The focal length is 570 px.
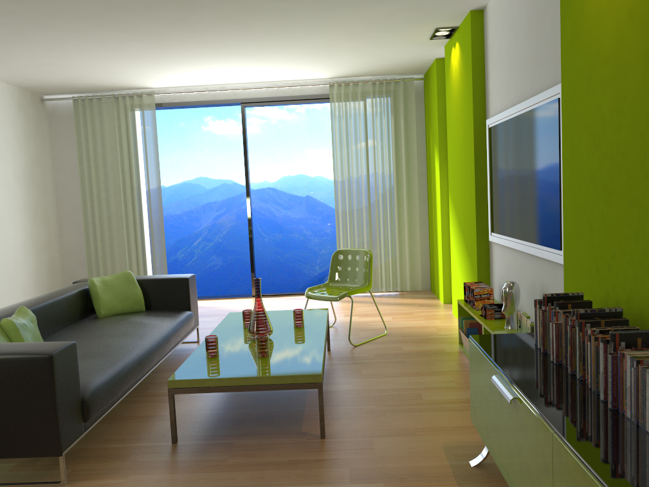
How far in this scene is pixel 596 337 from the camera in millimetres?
1859

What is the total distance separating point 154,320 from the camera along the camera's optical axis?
14.3 feet

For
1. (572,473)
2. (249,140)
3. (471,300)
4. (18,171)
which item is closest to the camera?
(572,473)

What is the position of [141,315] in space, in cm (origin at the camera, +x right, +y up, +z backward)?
(-145, -57, -454)

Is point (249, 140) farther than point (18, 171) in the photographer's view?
Yes

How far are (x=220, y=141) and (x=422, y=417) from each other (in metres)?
10.8

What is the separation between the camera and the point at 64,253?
23.7 feet

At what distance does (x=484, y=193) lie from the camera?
179 inches

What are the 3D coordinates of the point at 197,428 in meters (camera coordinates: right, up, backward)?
(-0.71, -1.04, -3.19)

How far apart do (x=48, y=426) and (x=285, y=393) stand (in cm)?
150

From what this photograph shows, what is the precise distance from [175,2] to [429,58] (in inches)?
119

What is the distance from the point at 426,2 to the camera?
4.19 metres

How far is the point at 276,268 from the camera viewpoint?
1342cm

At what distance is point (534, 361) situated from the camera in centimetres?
223

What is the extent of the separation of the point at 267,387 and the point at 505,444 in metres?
1.29

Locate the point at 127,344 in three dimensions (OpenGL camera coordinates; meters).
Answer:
(-1.28, -0.65, -3.70)

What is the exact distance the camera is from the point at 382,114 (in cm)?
687

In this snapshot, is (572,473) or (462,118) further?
(462,118)

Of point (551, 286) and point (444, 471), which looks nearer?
point (444, 471)

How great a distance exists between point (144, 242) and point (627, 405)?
626 centimetres

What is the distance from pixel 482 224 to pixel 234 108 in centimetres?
954

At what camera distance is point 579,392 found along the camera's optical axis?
1.89 m

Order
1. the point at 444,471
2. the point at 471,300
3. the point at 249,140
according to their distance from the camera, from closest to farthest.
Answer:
1. the point at 444,471
2. the point at 471,300
3. the point at 249,140
